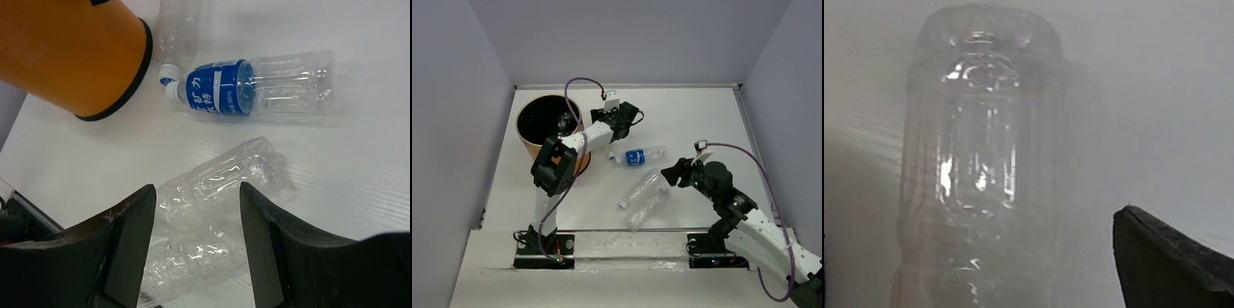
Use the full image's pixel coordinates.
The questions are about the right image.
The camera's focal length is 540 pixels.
A string stretched from pixel (901, 277) to pixel (953, 160) would measure 5.7 cm.
Pixel (890, 69) has a depth from the camera of 25.3 cm.
The image puts pixel (953, 160) at a depth of 24.4 cm.
